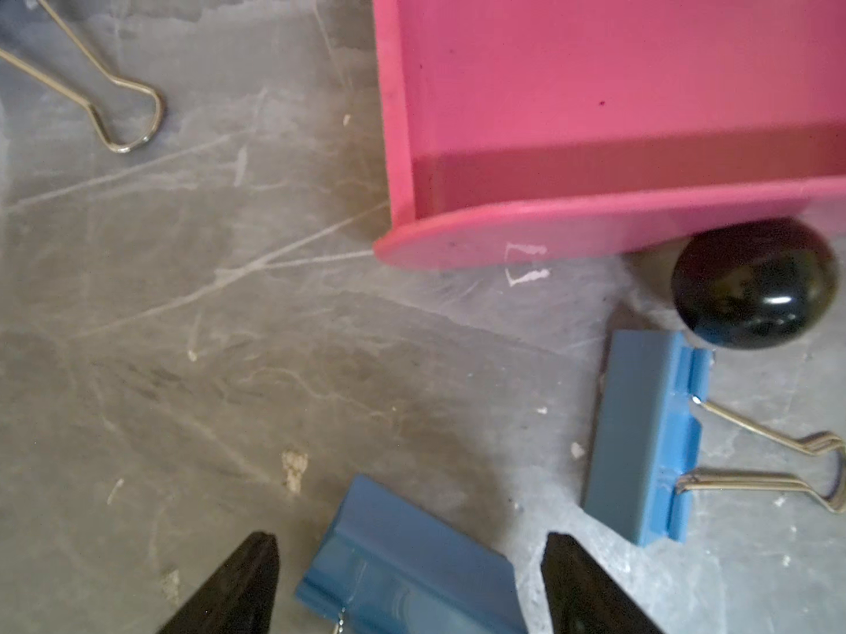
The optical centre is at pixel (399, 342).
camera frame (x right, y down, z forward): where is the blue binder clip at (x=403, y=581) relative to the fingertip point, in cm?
(0.0, 0.3, -0.5)
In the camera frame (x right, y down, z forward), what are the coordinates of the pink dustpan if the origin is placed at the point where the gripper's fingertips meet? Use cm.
(5.4, -10.7, 1.6)
